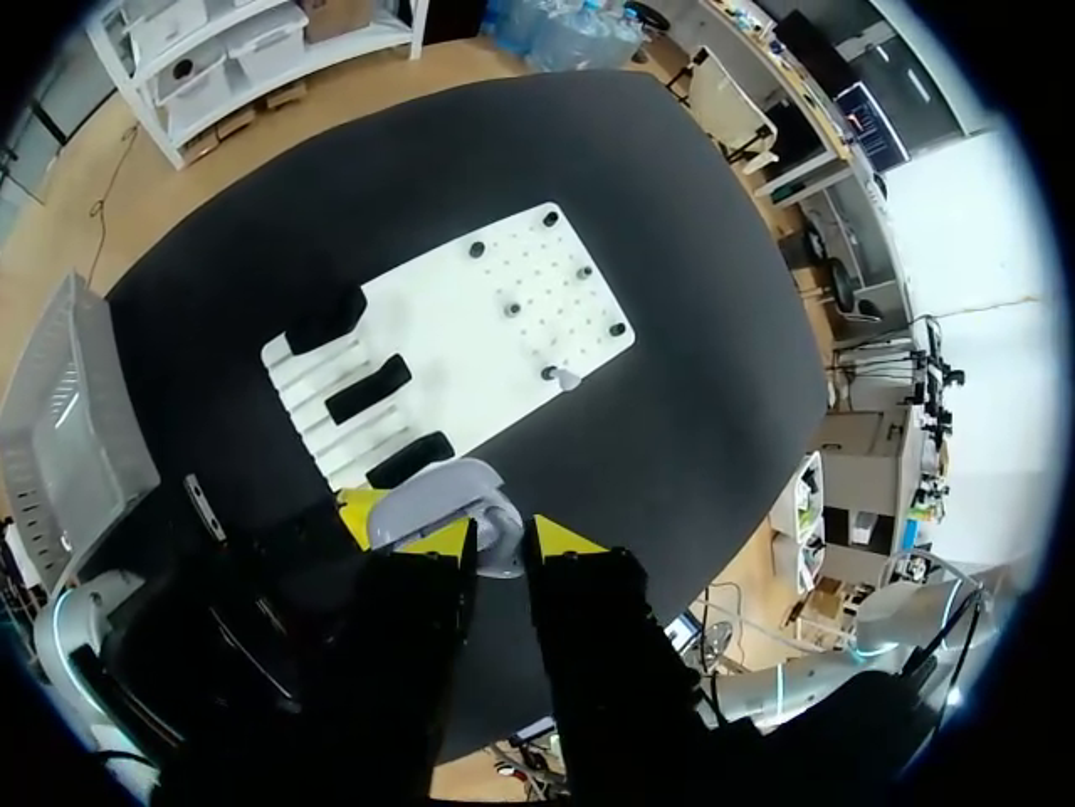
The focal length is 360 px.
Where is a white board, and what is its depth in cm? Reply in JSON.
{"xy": [439, 311], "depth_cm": 27.4}
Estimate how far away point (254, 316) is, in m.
0.234
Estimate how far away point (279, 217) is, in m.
0.240
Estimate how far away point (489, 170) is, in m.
0.297
